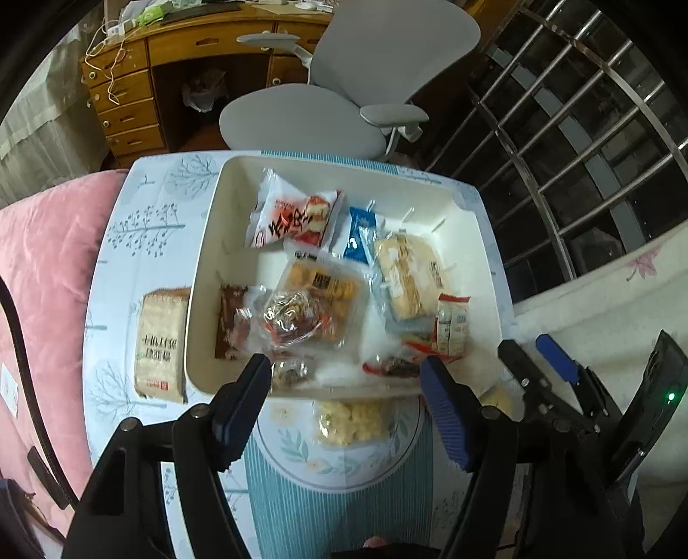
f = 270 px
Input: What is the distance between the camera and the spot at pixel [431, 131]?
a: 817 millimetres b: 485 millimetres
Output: a: 817 millimetres
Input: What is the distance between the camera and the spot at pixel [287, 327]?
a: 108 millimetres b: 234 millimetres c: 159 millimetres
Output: b: 234 millimetres
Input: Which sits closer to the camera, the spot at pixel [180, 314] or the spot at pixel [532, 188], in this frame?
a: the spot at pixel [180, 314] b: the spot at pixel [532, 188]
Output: a: the spot at pixel [180, 314]
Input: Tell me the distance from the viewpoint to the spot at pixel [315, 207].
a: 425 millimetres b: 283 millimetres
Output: b: 283 millimetres
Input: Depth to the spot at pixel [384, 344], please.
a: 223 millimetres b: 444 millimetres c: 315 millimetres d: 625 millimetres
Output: c: 315 millimetres
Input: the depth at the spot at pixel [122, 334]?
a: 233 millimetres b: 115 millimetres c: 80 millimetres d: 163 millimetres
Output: a: 233 millimetres
